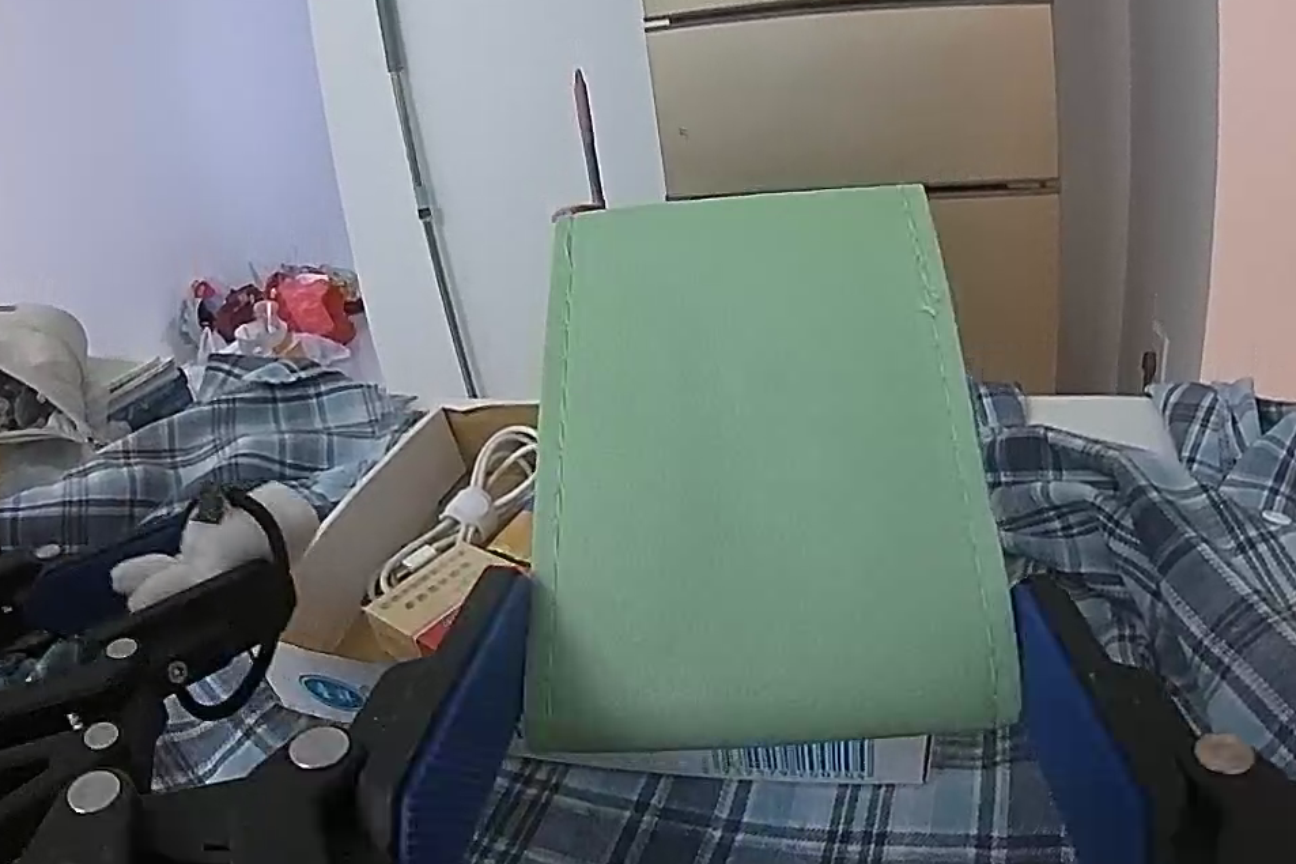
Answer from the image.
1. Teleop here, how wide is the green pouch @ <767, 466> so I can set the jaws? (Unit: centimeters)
6.8 cm
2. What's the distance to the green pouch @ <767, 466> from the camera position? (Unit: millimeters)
124 mm
